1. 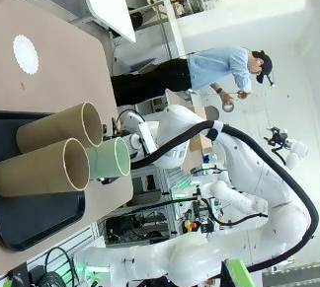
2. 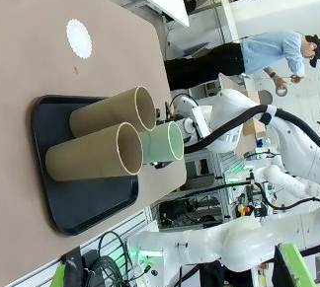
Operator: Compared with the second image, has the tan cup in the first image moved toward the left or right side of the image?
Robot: left
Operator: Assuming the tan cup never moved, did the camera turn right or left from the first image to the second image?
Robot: left
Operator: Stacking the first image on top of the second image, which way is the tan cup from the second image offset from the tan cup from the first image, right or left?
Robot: right
